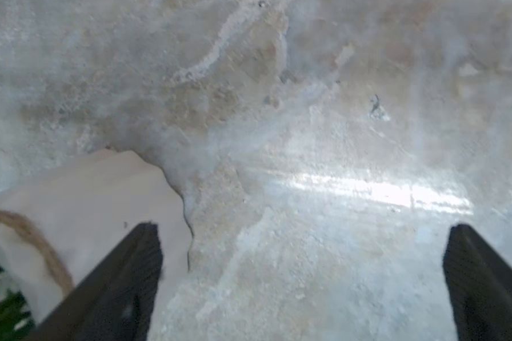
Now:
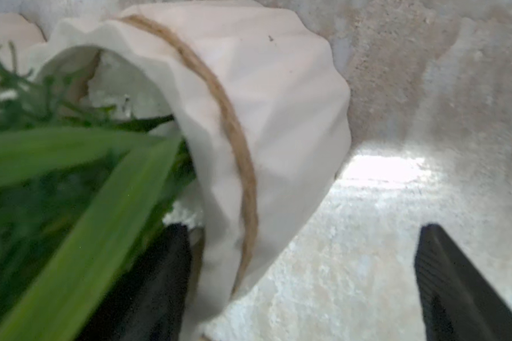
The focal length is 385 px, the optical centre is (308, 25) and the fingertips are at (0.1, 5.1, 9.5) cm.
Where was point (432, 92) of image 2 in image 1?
[242, 249]
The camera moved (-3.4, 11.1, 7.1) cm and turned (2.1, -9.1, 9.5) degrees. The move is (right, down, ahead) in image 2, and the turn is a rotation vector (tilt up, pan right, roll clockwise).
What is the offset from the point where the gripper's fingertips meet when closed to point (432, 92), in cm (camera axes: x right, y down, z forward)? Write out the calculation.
In image 1: (242, 249)
Lens distortion: small, but non-square pixels can throw off triangulation
Estimated depth ≈ 15.9 cm
Right of the camera ≈ 5.2 cm
Down from the camera ≈ 2.6 cm
Offset = (right, down, depth) - fingertips = (5.2, 2.6, 15.9) - (0.1, 5.1, 9.5) = (5.1, -2.5, 6.4) cm
If I closed now, would that point be between the fingertips? no
